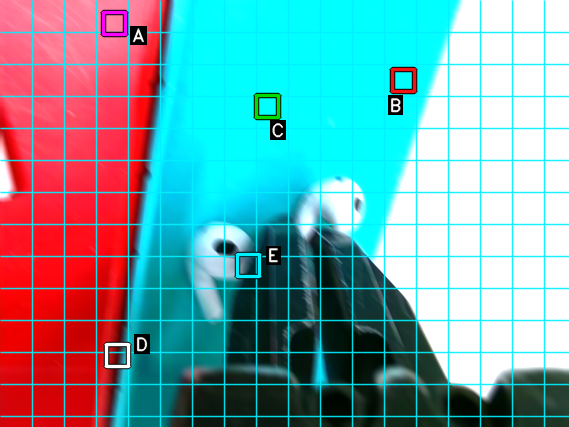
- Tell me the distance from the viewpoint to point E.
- 0.076m
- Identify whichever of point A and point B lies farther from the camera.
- Point B
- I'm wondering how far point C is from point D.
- 0.080m
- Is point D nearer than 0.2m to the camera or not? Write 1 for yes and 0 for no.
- 1
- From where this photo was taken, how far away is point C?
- 0.098m
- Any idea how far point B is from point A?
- 0.084m
